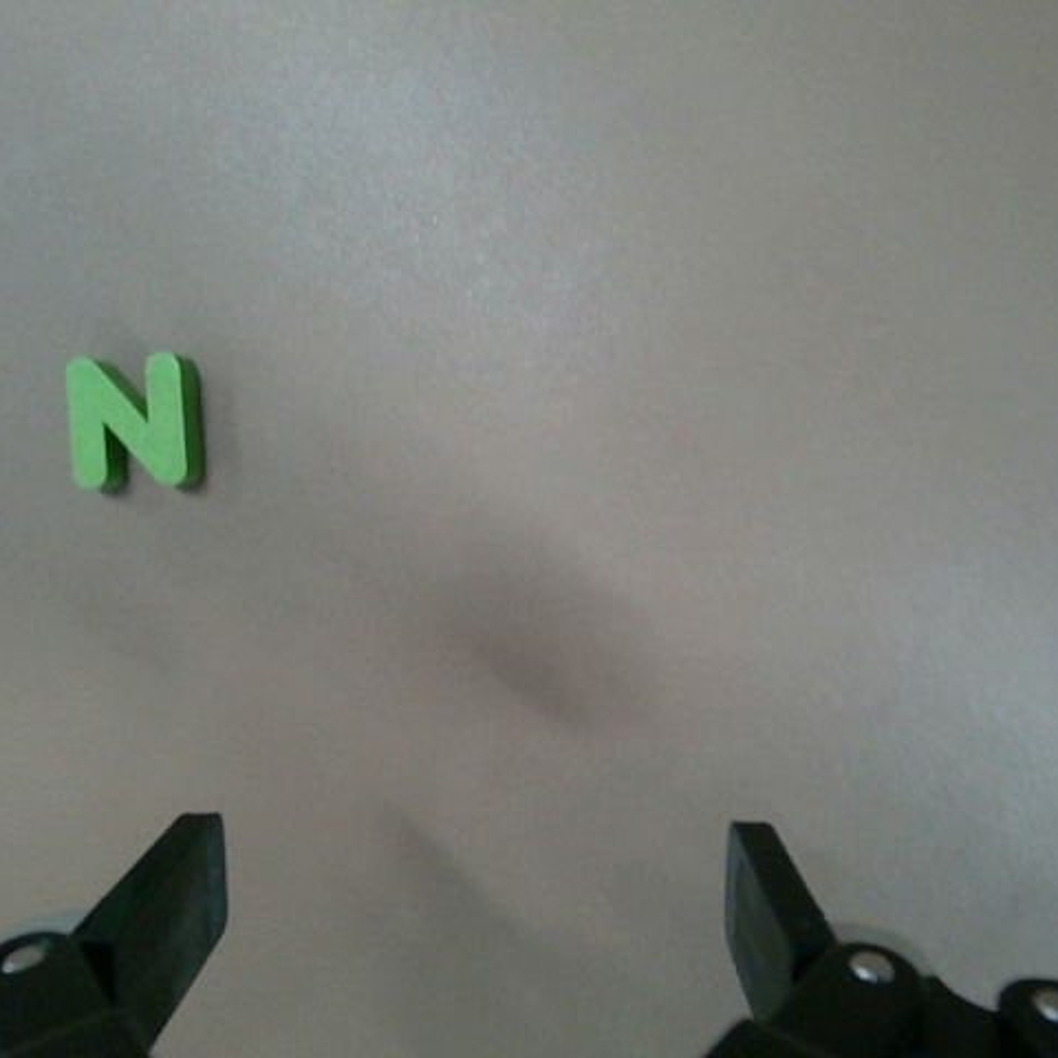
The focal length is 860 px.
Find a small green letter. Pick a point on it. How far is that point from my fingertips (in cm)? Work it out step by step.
Where the fingertips would meet: at (478, 861), depth ~ 16.4 cm
Small green letter: at (115, 424), depth ~ 20.3 cm
Ahead = object depth - fingertip depth = 20.3 - 16.4 = 3.9 cm
Right of the fingertips ~ -8.9 cm
Down from the fingertips ~ -9.0 cm
Distance = sqrt(ahead**2 + right**2 + down**2) = sqrt(3.9**2 + (-8.9)**2 + (-9.0)**2) = 13.2 cm
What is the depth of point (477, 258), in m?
0.200
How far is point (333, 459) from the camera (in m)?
0.207
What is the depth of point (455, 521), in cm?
20.6
